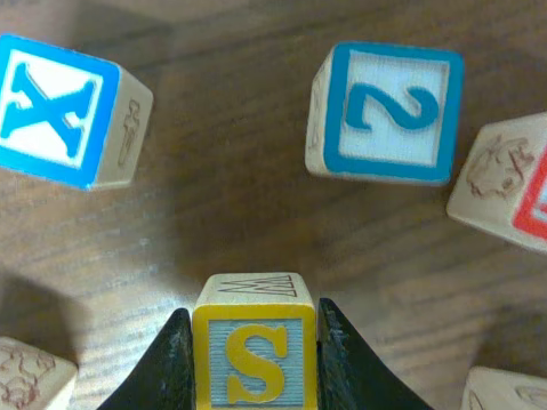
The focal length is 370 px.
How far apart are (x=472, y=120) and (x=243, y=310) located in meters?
0.09

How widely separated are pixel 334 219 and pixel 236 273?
0.04 meters

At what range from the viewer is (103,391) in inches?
4.67

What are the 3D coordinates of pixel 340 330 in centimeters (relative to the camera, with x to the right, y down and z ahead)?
(1.4, 2.6, 7.9)

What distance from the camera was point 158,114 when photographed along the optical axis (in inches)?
4.46

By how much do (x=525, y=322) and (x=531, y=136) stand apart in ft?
0.21

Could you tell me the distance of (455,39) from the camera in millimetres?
117

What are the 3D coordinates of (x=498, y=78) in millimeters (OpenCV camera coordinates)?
(69, -39, 118)

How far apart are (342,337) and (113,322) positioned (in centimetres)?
7.9

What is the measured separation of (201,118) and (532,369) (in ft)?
0.43

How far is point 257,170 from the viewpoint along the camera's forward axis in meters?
0.12

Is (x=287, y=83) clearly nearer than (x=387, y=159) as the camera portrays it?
No

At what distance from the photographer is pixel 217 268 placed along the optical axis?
118 millimetres

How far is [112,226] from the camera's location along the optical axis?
115 millimetres

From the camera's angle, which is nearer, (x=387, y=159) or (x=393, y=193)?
(x=387, y=159)

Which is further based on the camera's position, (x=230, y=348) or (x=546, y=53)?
(x=546, y=53)

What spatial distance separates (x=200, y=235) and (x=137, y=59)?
58 mm

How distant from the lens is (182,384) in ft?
0.25

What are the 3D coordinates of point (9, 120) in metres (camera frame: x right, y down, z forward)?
(-0.062, -0.020, 0.081)

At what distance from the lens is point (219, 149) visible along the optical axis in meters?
0.12

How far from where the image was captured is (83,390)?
0.12 m
